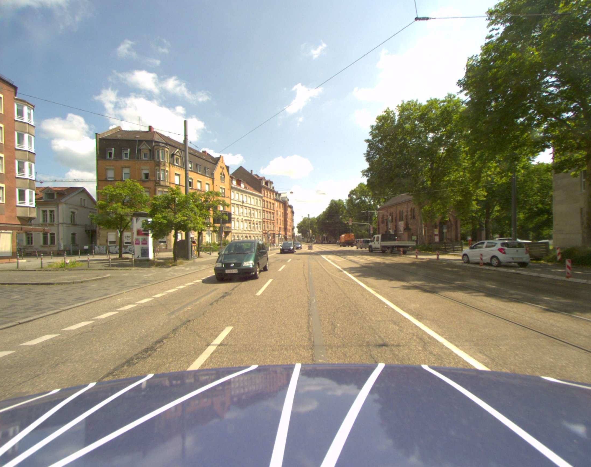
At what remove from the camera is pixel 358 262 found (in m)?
18.6

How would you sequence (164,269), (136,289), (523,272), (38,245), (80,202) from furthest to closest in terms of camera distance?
(80,202) → (38,245) → (164,269) → (523,272) → (136,289)

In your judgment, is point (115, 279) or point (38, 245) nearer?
point (115, 279)

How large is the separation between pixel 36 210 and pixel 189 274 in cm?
2259

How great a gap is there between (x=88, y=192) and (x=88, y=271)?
37.9 m

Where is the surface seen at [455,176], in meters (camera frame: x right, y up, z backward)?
(21.58, 7.53, -32.97)

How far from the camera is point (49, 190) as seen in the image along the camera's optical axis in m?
39.3

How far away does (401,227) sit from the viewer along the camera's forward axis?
55439 millimetres

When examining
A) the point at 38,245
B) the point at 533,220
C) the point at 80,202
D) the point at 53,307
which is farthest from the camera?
the point at 533,220

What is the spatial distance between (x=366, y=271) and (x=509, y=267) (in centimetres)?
879

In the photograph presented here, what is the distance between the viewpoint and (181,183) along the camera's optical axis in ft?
144

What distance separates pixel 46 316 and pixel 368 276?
36.1 ft

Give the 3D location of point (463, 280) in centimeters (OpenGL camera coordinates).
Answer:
(673, -186, -969)

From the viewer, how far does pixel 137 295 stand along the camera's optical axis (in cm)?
880

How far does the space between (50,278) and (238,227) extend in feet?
159

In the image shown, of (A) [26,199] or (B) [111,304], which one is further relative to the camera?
(A) [26,199]

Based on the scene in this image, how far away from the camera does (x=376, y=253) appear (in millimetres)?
30422

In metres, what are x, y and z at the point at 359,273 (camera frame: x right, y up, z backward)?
(3.27, -2.03, -12.34)

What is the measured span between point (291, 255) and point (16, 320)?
22.2 metres

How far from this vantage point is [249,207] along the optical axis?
64.9 m

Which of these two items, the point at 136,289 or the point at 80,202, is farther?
the point at 80,202

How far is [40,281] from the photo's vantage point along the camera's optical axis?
37.3 feet

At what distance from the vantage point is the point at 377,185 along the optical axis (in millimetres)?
32237
